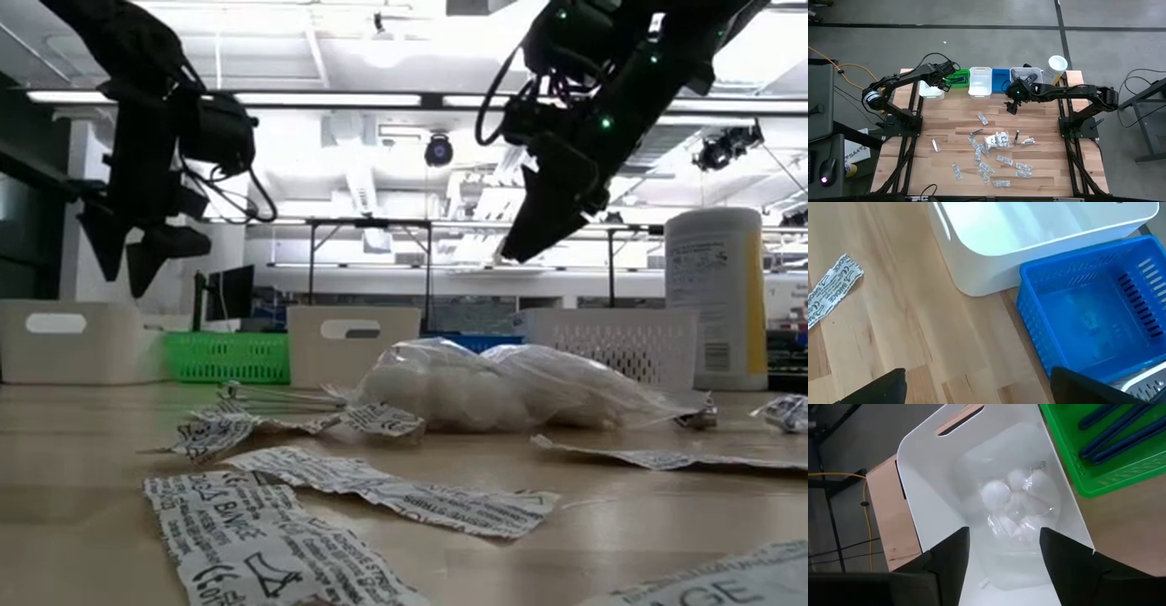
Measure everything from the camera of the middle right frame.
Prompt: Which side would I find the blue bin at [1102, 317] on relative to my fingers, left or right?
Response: right

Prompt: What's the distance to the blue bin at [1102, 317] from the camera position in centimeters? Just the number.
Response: 27.0

